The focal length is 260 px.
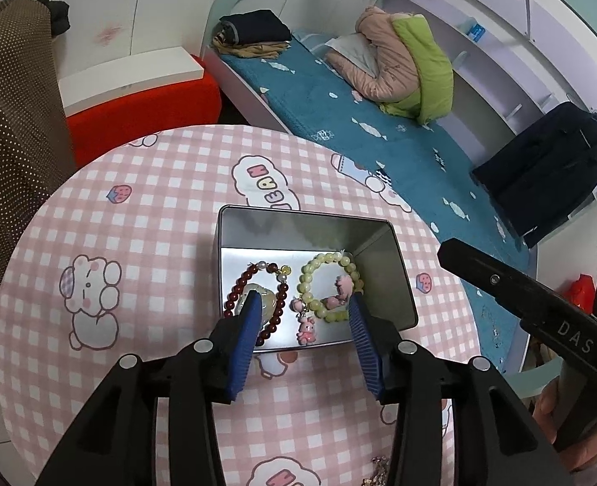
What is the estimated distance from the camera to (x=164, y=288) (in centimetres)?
18.5

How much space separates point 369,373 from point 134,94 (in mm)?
1058

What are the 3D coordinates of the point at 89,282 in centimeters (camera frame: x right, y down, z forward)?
(-17.2, 3.4, 15.8)

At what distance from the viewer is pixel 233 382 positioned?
0.069 meters

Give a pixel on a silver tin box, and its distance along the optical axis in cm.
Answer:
[371, 231], 22.2 cm

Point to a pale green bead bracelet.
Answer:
[308,275]

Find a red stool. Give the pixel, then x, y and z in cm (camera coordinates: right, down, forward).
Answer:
(144, 110), at (-59.2, -49.7, 76.0)

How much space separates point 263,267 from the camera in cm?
21.9

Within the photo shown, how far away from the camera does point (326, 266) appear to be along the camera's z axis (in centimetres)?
24.6

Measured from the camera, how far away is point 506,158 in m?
0.973

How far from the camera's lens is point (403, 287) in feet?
0.632

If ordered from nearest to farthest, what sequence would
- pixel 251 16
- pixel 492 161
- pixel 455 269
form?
pixel 455 269 → pixel 251 16 → pixel 492 161

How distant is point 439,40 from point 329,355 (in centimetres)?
180.9

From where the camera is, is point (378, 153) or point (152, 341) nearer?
point (152, 341)

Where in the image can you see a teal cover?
(346, 118)

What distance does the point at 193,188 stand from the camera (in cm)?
23.3

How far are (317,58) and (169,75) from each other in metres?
0.813

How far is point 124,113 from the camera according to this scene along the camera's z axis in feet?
2.304

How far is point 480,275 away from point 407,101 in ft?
4.114

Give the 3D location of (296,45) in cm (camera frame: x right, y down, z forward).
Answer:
(-1.8, -111.0, 114.6)

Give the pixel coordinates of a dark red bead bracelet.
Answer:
(279, 298)

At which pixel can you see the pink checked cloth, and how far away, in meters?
[158,223], 0.206 meters

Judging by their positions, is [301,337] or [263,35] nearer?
[301,337]
